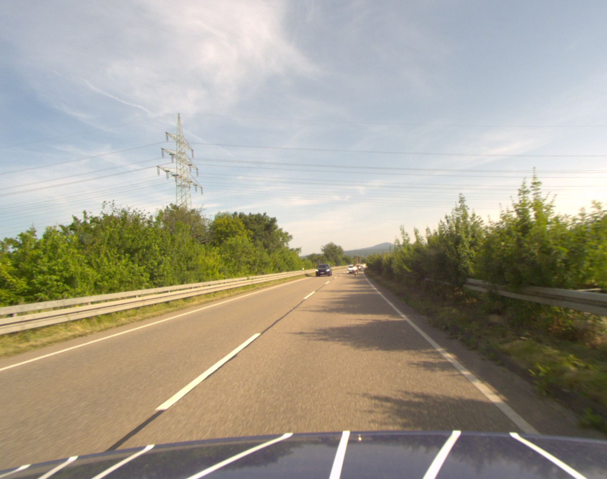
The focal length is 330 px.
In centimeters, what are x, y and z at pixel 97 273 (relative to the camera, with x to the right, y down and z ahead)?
(-898, 161, 1581)

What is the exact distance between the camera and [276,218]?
78494 millimetres

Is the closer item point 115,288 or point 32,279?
point 32,279

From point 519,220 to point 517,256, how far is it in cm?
93

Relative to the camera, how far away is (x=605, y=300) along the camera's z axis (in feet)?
12.5

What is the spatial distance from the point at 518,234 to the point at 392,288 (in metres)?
12.2

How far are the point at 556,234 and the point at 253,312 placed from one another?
396 inches

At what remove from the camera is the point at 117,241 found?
18.3 metres

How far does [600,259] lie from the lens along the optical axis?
4354 millimetres

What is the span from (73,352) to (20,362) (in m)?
0.82

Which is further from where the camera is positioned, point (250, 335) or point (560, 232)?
point (250, 335)

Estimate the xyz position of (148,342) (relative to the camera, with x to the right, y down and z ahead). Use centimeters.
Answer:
(-357, 246, 806)

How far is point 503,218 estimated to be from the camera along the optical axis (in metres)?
6.18

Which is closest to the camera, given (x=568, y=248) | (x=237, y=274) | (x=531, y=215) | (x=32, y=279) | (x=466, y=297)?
(x=568, y=248)

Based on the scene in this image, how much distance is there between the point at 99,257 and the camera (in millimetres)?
18011

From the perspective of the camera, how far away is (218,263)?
27002 mm

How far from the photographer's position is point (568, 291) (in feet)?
14.8

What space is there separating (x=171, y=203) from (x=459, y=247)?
205 ft

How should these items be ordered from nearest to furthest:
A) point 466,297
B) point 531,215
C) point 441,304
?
point 531,215 → point 466,297 → point 441,304

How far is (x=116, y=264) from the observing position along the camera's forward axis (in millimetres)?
17004

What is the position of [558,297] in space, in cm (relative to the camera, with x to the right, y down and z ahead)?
(410, 92, 466)

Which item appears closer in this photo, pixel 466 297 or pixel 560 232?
pixel 560 232

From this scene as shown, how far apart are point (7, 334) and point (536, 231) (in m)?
10.7
